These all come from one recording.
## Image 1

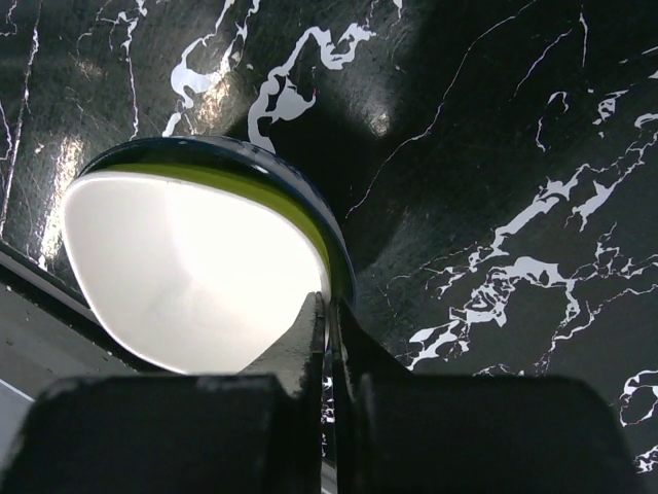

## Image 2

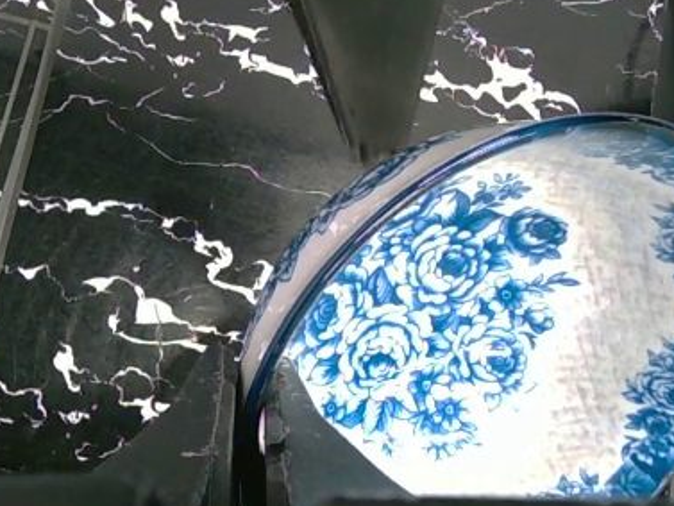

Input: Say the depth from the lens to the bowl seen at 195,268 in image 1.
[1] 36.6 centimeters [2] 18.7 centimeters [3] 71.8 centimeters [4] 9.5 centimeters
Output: 2
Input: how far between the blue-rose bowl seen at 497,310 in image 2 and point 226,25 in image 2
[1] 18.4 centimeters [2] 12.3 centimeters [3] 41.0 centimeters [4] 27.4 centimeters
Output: 4
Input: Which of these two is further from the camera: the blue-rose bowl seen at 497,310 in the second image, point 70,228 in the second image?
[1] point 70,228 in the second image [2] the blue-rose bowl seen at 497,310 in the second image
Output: 1
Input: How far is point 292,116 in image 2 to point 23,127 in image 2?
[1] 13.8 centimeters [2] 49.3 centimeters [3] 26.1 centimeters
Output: 1
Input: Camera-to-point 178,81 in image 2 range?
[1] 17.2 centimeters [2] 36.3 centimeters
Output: 2
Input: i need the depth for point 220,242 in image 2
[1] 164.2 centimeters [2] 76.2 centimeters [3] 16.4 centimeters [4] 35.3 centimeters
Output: 4
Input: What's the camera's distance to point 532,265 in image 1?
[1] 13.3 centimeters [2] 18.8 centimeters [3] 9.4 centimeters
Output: 2
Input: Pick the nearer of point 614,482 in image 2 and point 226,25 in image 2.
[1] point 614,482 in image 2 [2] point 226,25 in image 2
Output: 1
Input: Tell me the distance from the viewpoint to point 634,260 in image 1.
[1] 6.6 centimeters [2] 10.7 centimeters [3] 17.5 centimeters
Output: 3
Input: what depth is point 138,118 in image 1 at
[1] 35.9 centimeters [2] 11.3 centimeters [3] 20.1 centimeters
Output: 3
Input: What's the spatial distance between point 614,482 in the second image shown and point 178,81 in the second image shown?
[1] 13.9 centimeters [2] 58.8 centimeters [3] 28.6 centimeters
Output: 3
